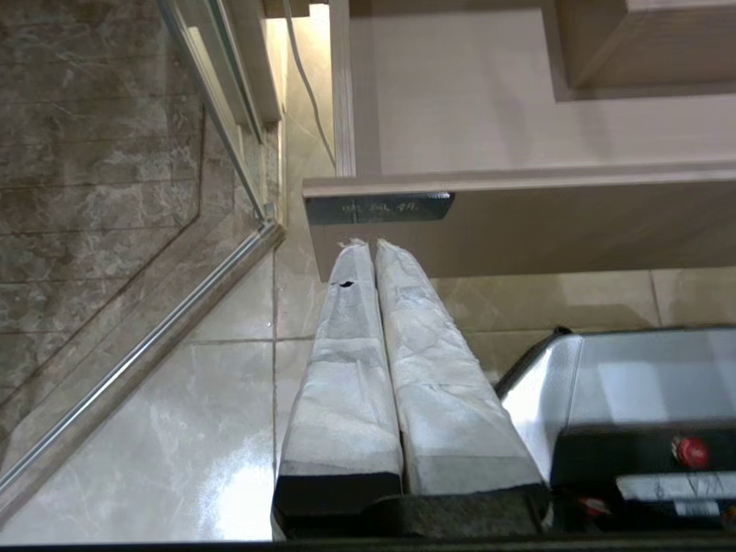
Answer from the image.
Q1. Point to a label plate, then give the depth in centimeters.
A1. (379, 208), 32 cm

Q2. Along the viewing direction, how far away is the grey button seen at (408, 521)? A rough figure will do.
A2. Can't see any grey button.

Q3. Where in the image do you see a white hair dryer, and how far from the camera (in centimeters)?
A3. Not in this picture.

